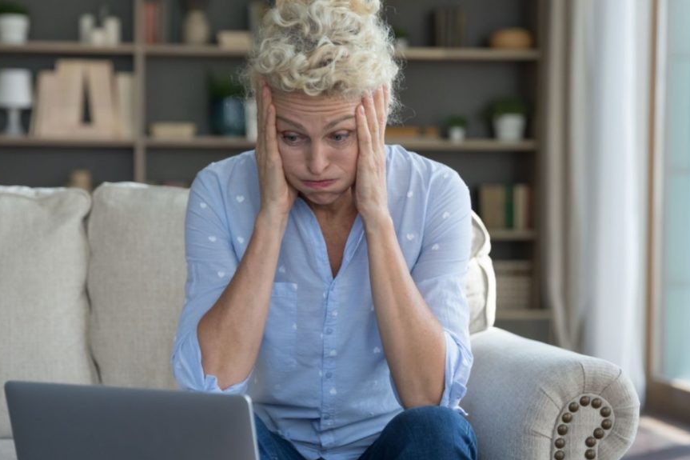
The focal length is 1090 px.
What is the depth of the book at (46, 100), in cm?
505.1
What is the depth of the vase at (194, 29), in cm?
512.1
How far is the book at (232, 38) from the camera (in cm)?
507.4
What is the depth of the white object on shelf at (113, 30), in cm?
506.6
